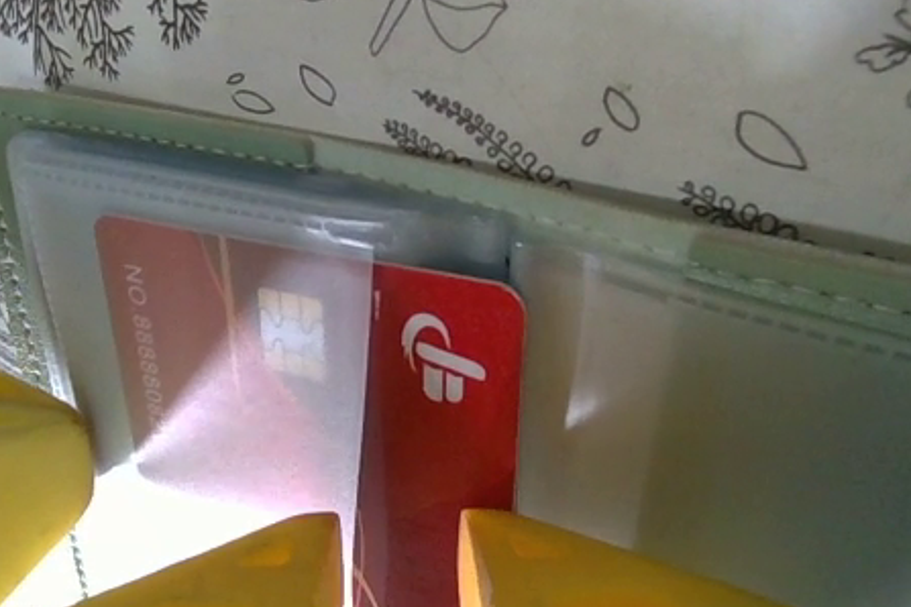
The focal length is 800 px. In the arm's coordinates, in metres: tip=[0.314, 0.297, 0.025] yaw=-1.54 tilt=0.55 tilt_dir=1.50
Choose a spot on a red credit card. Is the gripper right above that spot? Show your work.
Red credit card: at (439, 369)
Going straight down, the gripper lands at: (420, 530)
Gap right in the image: about 0.003 m
Gap up in the image: about 0.023 m
Image right, in the arm's axes = (cos(yaw), sin(yaw)) = (cos(-1.54), sin(-1.54)) = (0.031, -1.000)
Image up, in the arm's axes = (-sin(yaw), cos(yaw)) = (1.000, 0.031)
Move = gap right * image right + gap up * image up = 0.003 * (0.031, -1.000) + 0.023 * (1.000, 0.031) = (0.023, -0.002) m
Target = tip + move = (0.314, 0.297) + (0.023, -0.002) = (0.337, 0.295) m
Length of the move = sqrt(0.023^2 + (-0.002)^2) = 0.023 m
Lined up (within 0.02 m)? 0.023 >= 0.02, so no
